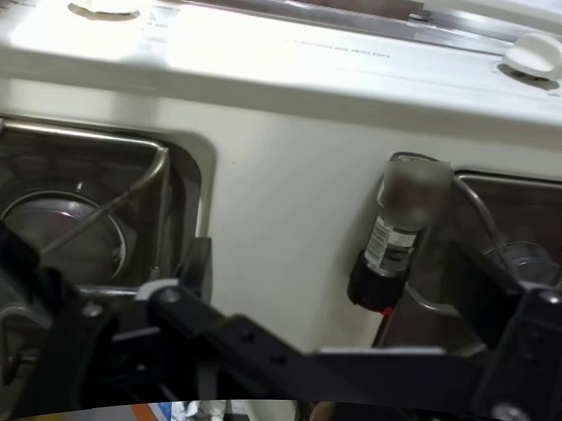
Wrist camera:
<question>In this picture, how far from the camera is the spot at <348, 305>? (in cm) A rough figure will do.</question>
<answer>Roughly 39 cm.</answer>
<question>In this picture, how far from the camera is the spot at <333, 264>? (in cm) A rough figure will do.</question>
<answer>Roughly 36 cm.</answer>
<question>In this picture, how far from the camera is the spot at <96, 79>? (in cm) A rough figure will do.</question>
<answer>Roughly 26 cm.</answer>
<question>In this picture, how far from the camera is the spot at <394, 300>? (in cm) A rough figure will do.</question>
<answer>Roughly 35 cm.</answer>
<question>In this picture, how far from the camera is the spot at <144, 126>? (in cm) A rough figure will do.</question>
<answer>Roughly 28 cm.</answer>
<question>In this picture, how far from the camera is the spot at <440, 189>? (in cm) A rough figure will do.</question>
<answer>Roughly 31 cm.</answer>
